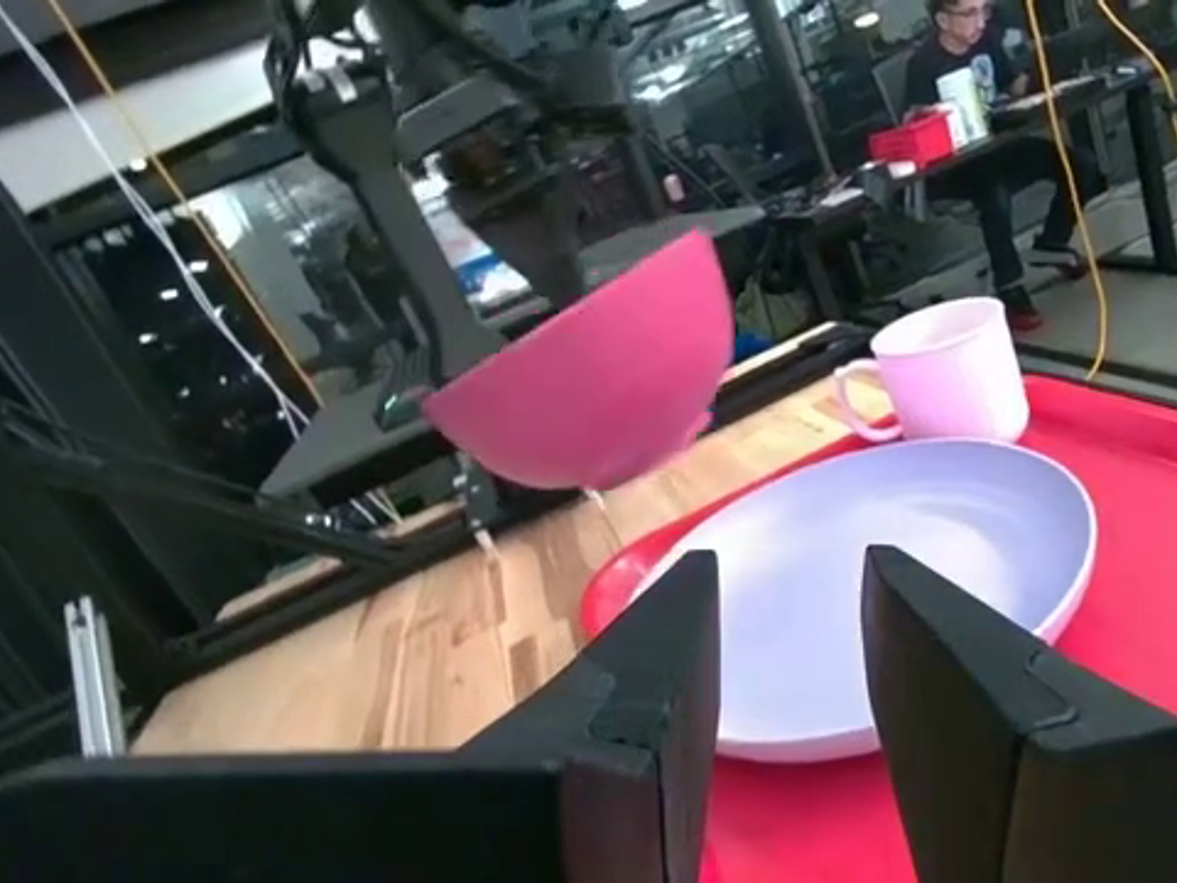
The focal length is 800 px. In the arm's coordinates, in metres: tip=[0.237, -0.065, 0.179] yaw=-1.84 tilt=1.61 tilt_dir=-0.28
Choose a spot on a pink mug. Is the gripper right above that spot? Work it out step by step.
Pink mug: at (955, 369)
Spot straight below the gripper: below the image
Gap right in the image ~ 0.109 m
Gap up in the image ~ 0.386 m
Image right, in the arm's axes = (cos(yaw), sin(yaw)) = (cos(-1.84), sin(-1.84)) = (-0.266, -0.964)
Image up, in the arm's axes = (-sin(yaw), cos(yaw)) = (0.964, -0.266)
Move = gap right * image right + gap up * image up = 0.109 * (-0.266, -0.964) + 0.386 * (0.964, -0.266) = (0.343, -0.208) m
Goal = tip + move = (0.237, -0.065) + (0.343, -0.208) = (0.580, -0.273) m
Length of the move = sqrt(0.343**2 + (-0.208)**2) = 0.401 m
Lined up (within 0.02 m)? 0.401 >= 0.02, so no
